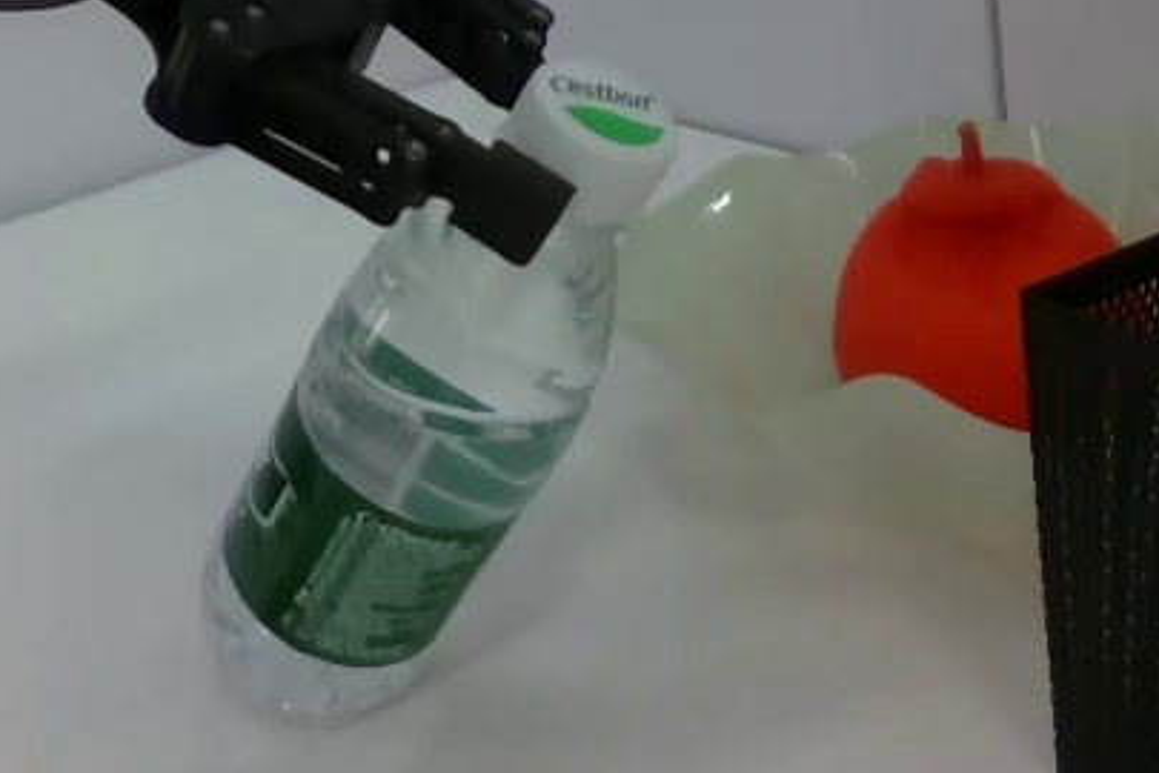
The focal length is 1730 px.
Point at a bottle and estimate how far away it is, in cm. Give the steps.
Pixel: (436, 405)
Edge pixels: (324, 321), (556, 463)
Apparent span = sqrt((556 - 324)**2 + (463 - 321)**2) = 272 px
True span ~ 6.0 cm
Distance from the camera = focal length * true span / apparent span = 1730 * 6.0 / 272 = 38.2 cm
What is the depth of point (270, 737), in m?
0.427
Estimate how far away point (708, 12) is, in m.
0.794
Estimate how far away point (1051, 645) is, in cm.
34.7
